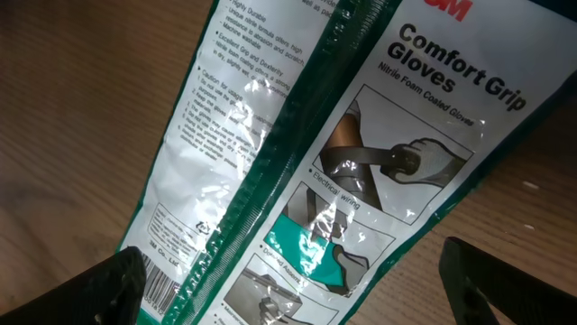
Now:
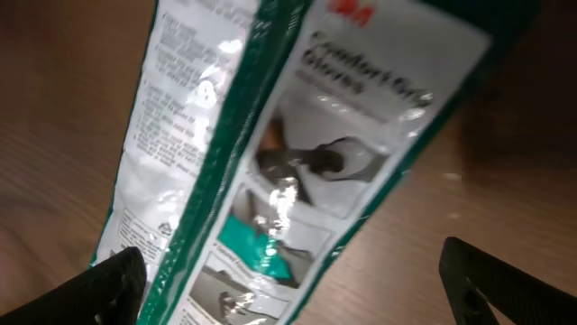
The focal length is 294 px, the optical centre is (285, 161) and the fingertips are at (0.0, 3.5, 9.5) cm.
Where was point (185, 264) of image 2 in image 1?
[223, 266]
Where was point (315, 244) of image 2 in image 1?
[374, 250]
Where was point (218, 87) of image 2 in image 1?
[283, 78]
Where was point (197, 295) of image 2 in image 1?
[234, 300]
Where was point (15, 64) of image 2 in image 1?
[49, 48]
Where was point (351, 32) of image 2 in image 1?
[445, 26]
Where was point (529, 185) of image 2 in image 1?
out of view
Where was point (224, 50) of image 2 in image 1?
[297, 38]
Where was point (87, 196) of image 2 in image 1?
[113, 190]
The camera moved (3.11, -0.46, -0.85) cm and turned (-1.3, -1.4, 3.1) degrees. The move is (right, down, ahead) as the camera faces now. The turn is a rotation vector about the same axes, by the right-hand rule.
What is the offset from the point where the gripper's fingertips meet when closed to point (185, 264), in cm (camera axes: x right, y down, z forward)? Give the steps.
Match in image 1: (223, 266)
Lens distortion: small
Without the rotation = (223, 266) rotated by (1.3, 1.4, -3.1) degrees = (236, 261)
Disparity in x = 236 − 185 = 51 px
Pixels from centre = 236 − 285 = -49 px
Depth = (focal length × move right − pixels from centre × move ahead) / disparity = (294 × 3.11 − (-49) × (-0.85)) / 51 = (914.34 − 41.65) / 51 = 872.69 / 51 = 17.1 cm
Right of the camera = (x − centre x) × depth / focal length = (185 − 285) × 17.1 / 294 = -5.8 cm
Down from the camera = (y − centre y) × depth / focal length = (264 − 161) × 17.1 / 294 = 6.0 cm
Offset = (right, down, depth) − fingertips = (-5.8, 6.0, 17.1) − (0.0, 3.5, 9.5) = (-5.8, 2.5, 7.6) cm
Would the fingertips close on that exact spot? no
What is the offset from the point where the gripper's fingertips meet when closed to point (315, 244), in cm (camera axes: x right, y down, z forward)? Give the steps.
Match in image 1: (374, 250)
Lens distortion: small
Without the rotation = (374, 250) rotated by (1.3, 1.4, -3.1) degrees = (386, 238)
Disparity in x = 386 − 315 = 71 px
Pixels from centre = 386 − 285 = 101 px
Depth = (focal length × move right − pixels from centre × move ahead) / disparity = (294 × 3.11 − 101 × (-0.85)) / 71 = (914.34 − (-85.85)) / 71 = 1000.19 / 71 = 14.1 cm
Right of the camera = (x − centre x) × depth / focal length = (315 − 285) × 14.1 / 294 = 1.4 cm
Down from the camera = (y − centre y) × depth / focal length = (244 − 161) × 14.1 / 294 = 4.0 cm
Offset = (right, down, depth) − fingertips = (1.4, 4.0, 14.1) − (0.0, 3.5, 9.5) = (1.4, 0.5, 4.6) cm
Would the fingertips close on that exact spot? no
